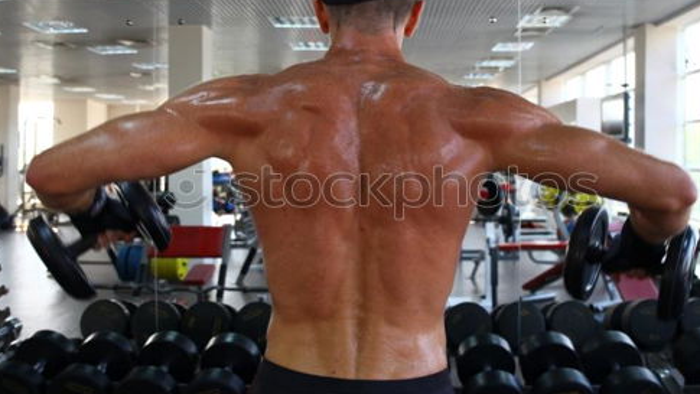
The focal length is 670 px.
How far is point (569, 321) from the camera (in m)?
2.705
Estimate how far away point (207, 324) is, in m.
2.732
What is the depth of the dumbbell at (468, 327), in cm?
262.9
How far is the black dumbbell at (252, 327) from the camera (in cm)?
265.2
